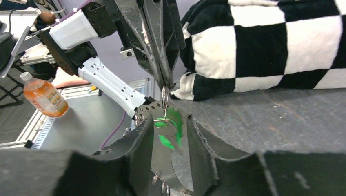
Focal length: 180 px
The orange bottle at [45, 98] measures 10.3 cm across.
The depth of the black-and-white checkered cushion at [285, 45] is 50.9 cm.
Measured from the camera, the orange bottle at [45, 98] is 64.9 cm away.
